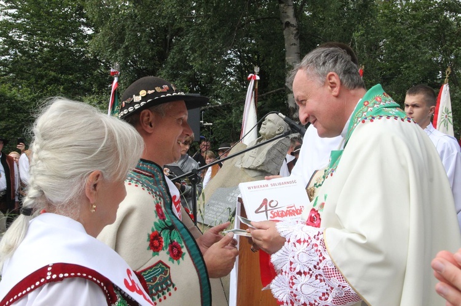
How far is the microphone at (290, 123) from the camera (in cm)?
325.6
